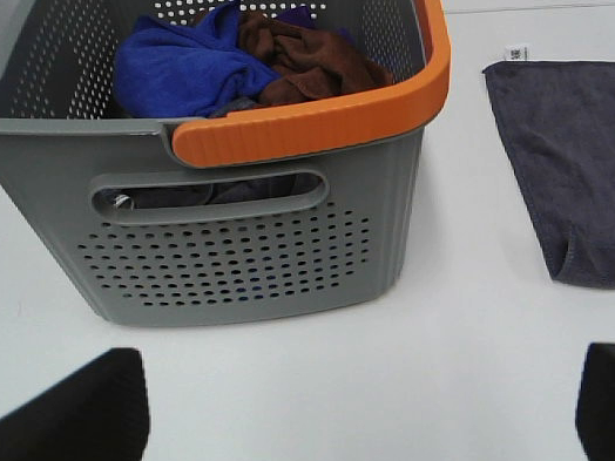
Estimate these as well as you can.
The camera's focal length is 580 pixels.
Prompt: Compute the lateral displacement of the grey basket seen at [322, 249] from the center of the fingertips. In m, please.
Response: left: 0.021 meters

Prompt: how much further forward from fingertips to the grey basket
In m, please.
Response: about 0.223 meters

